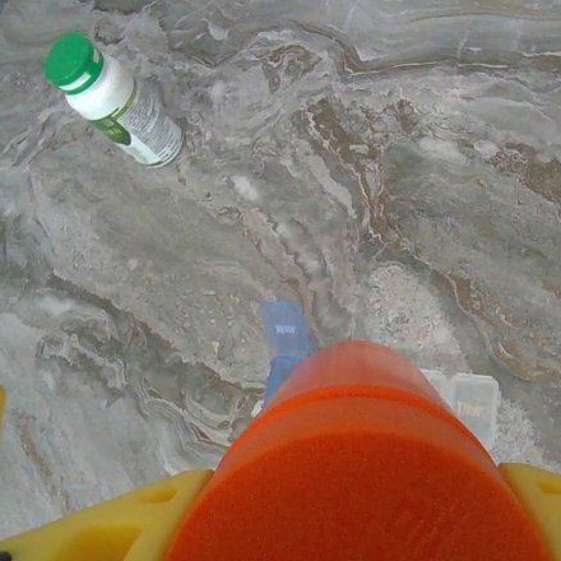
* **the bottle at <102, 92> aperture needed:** 1.8 in
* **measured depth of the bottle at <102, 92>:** 14.1 in
